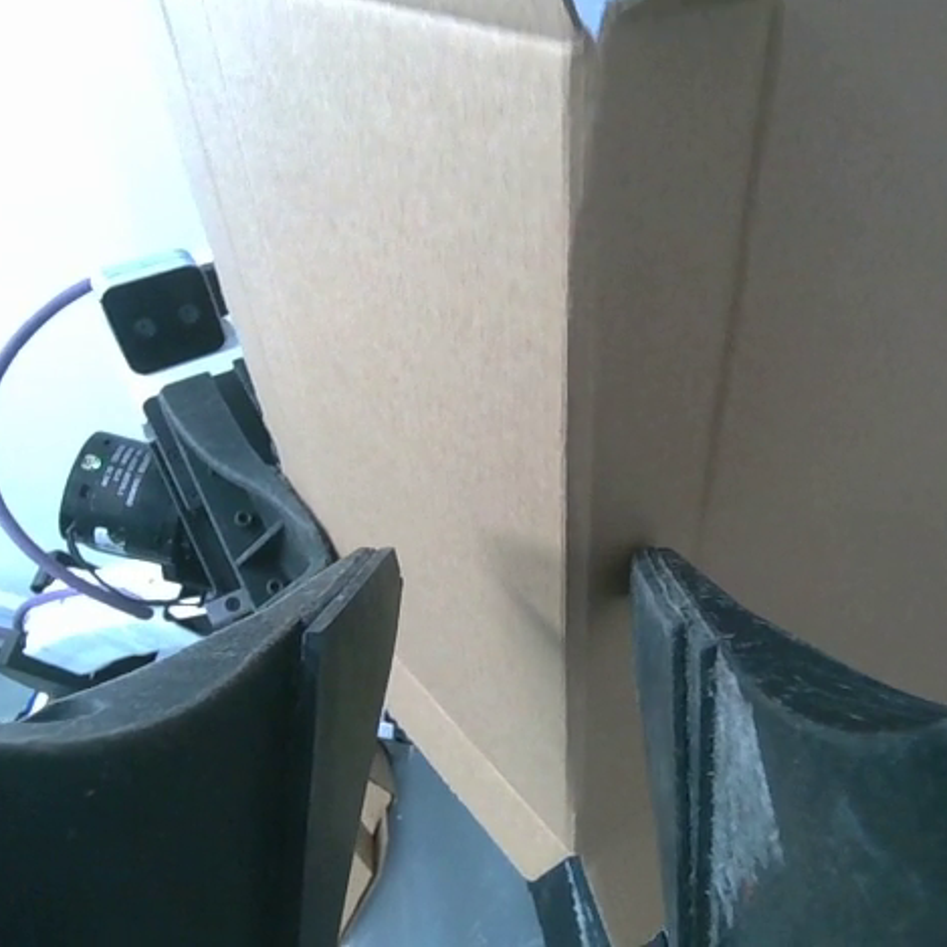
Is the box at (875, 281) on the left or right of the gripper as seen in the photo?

right

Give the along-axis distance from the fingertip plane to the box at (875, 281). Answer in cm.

Roughly 2.5 centimetres ahead of the tips.

